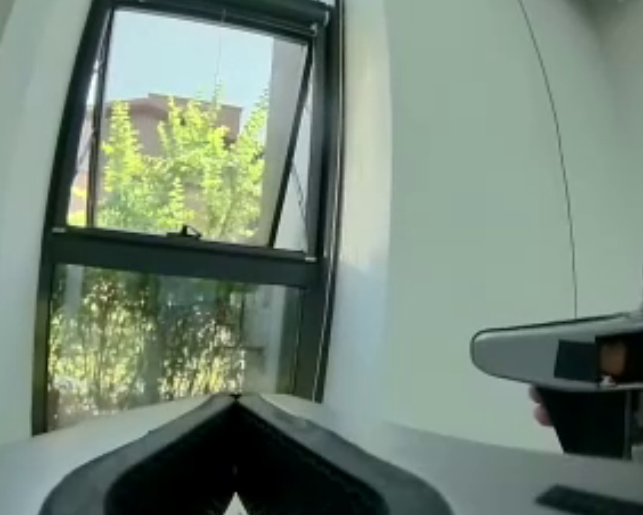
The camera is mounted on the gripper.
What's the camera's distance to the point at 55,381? Approximately 770 mm
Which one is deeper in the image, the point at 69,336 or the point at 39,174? The point at 69,336
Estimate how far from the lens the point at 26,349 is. Approximately 586 mm
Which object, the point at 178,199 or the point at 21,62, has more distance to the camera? The point at 178,199
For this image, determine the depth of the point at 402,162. Approximately 787 mm
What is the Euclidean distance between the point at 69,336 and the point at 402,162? Approximately 982 mm
